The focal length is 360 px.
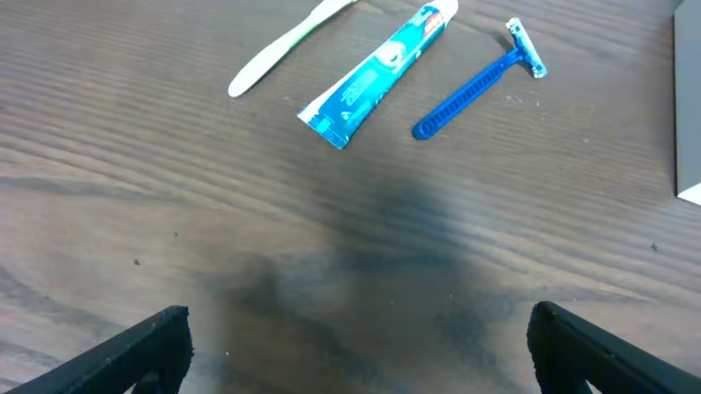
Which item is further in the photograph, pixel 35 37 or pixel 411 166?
pixel 35 37

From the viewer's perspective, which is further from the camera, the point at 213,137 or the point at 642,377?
the point at 213,137

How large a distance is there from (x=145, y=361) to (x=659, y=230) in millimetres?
254

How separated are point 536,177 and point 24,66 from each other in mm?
319

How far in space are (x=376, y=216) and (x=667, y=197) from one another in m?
0.178

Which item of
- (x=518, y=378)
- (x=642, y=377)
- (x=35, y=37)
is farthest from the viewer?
(x=35, y=37)

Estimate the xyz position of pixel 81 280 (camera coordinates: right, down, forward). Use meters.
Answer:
(-0.128, 0.039, 0.165)

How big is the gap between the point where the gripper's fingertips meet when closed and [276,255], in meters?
0.091

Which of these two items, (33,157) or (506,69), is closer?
(33,157)

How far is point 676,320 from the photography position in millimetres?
180

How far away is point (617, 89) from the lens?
0.248 m

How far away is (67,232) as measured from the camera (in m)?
0.175

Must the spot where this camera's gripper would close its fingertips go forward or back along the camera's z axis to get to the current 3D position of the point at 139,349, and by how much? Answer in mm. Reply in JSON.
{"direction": "back", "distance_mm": 22}

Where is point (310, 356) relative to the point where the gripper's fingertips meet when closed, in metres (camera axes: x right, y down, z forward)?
(-0.018, 0.038, 0.064)

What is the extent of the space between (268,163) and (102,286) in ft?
0.326

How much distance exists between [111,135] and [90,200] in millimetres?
41

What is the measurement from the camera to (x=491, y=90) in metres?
0.238

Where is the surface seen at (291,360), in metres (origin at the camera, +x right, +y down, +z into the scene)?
(-0.027, 0.073, 0.158)

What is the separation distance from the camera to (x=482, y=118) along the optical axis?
0.744 ft

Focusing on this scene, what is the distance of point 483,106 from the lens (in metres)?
0.231

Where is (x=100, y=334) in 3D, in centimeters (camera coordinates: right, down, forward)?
(-11.2, 6.1, 15.7)

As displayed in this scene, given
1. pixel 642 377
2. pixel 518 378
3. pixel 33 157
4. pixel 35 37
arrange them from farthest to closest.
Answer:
pixel 35 37 → pixel 33 157 → pixel 518 378 → pixel 642 377

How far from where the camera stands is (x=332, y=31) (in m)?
0.250

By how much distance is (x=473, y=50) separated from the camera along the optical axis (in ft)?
0.832

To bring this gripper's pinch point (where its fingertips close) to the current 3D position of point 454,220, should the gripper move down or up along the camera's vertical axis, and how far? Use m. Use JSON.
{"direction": "up", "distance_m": 0.021}

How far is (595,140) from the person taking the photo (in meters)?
0.226

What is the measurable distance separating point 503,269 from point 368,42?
0.570 feet
